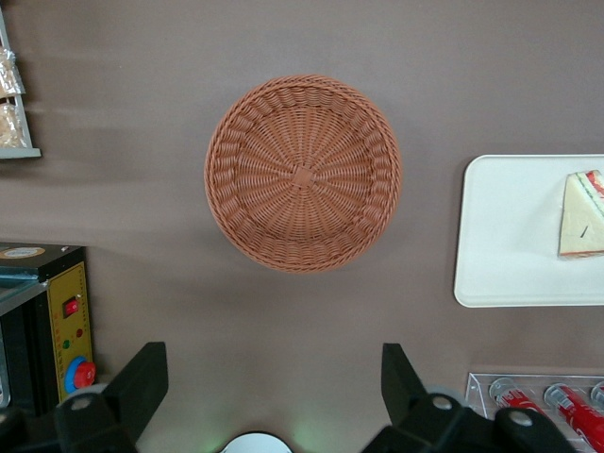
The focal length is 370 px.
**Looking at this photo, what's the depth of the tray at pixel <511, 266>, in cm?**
63.6

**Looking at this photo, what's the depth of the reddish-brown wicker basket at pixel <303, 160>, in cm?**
58.0

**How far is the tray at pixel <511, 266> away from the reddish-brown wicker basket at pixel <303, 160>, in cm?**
40.6

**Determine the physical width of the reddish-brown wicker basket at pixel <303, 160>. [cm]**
29.1

